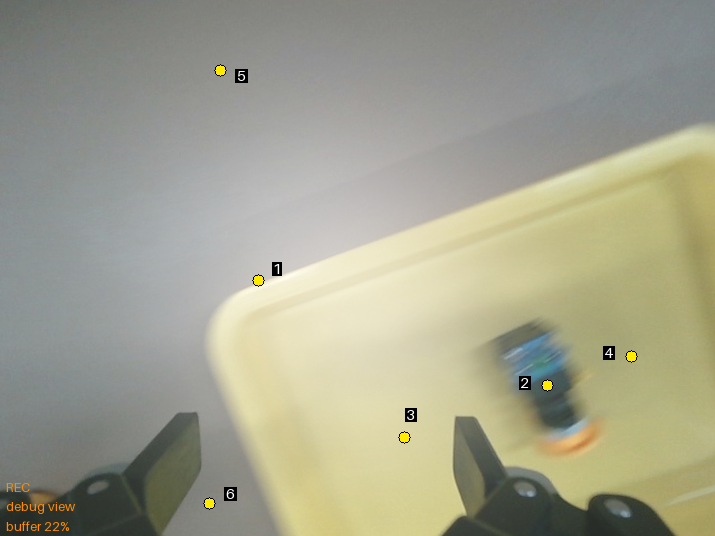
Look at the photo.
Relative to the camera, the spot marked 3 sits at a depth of 0.291 meters.
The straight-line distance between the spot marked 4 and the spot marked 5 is 0.322 meters.
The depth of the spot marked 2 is 0.255 meters.
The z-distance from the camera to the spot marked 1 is 0.282 meters.
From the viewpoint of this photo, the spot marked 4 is 0.282 meters away.
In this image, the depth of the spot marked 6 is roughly 0.302 meters.
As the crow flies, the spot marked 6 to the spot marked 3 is 0.146 meters.
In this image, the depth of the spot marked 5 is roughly 0.266 meters.
